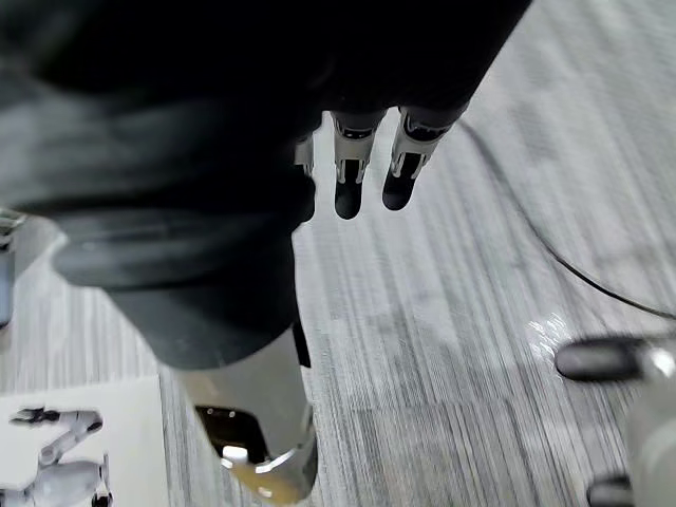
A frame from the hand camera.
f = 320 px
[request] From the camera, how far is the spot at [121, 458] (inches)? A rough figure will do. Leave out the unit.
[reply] 34
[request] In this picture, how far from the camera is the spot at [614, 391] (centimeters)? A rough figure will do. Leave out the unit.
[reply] 49
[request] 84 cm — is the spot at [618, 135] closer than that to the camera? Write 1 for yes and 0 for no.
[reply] 1
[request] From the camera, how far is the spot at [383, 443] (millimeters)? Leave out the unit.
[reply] 611
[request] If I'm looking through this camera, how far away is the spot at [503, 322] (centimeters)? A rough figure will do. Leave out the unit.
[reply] 56
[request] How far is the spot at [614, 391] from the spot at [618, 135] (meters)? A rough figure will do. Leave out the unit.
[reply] 0.43
